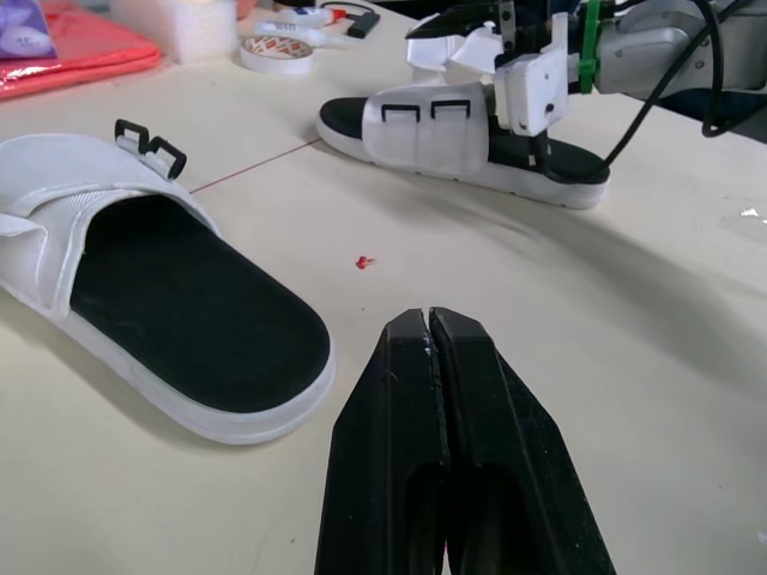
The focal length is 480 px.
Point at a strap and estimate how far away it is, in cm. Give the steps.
Location: (422, 128)
Edge pixels: (362, 134), (486, 128)
Size in pixels = sqrt((486 - 362)^2 + (134 - 128)^2) = 124 px
Actual size: about 10.1 cm
Depth = focal length * actual size / size in pixels = 480 * 10.1 / 124 = 39.1 cm
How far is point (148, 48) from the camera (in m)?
0.497
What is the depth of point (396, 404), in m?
0.065
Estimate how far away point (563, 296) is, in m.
0.313
